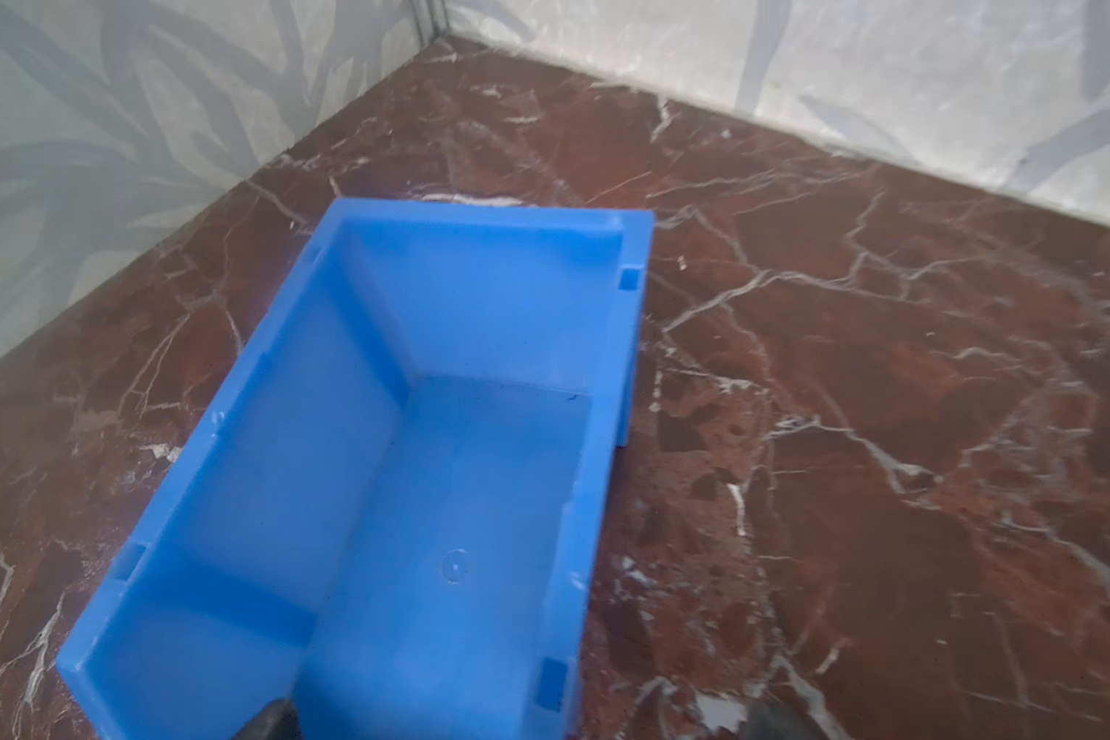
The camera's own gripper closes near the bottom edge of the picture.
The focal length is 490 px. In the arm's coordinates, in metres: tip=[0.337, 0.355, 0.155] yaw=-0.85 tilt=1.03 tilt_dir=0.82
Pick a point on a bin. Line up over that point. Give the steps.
Bin: pixel (441, 494)
Spot straight below the gripper: (534, 731)
Gap right in the picture ≈ -0.063 m
Gap up in the picture ≈ 0.114 m
Picture right, in the arm's axes = (cos(yaw), sin(yaw)) = (cos(-0.85), sin(-0.85)) = (0.660, -0.751)
Picture up, in the arm's axes = (-sin(yaw), cos(yaw)) = (0.751, 0.660)
Move = gap right * picture right + gap up * picture up = -0.063 * (0.660, -0.751) + 0.114 * (0.751, 0.660) = (0.044, 0.123) m
Target = tip + move = (0.337, 0.355) + (0.044, 0.123) = (0.381, 0.478) m
Distance to move = sqrt(0.044^2 + 0.123^2) = 0.131 m
Lined up before moving (within 0.02 m)? 0.131 >= 0.02, so no
